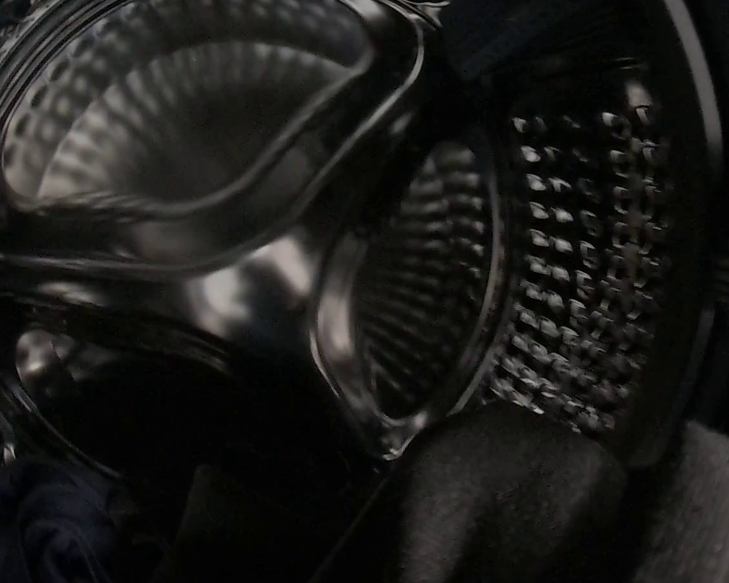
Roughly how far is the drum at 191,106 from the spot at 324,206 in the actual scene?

approx. 0.117 m

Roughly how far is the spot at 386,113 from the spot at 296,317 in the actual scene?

approx. 0.169 m

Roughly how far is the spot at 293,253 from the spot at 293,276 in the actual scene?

approx. 0.017 m

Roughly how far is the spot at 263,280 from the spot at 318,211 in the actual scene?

approx. 0.062 m

